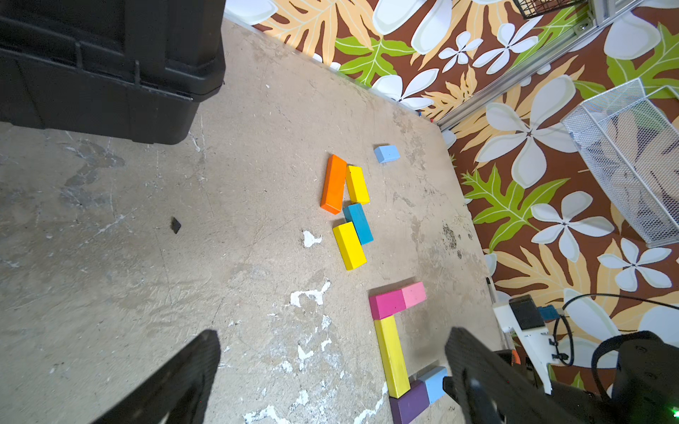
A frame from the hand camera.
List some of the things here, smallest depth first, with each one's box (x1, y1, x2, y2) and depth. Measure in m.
- black plastic case: [0, 0, 225, 144], 0.152 m
- blue block: [538, 305, 559, 323], 0.282 m
- purple block: [389, 380, 430, 424], 0.304 m
- yellow block: [374, 315, 410, 398], 0.312 m
- yellow block: [333, 222, 367, 271], 0.335 m
- pink block: [369, 290, 406, 320], 0.340 m
- orange block: [320, 154, 347, 214], 0.346 m
- blue block: [343, 203, 374, 245], 0.363 m
- pink block: [401, 282, 427, 308], 0.385 m
- yellow block: [346, 166, 370, 205], 0.387 m
- blue block: [375, 145, 400, 163], 0.473 m

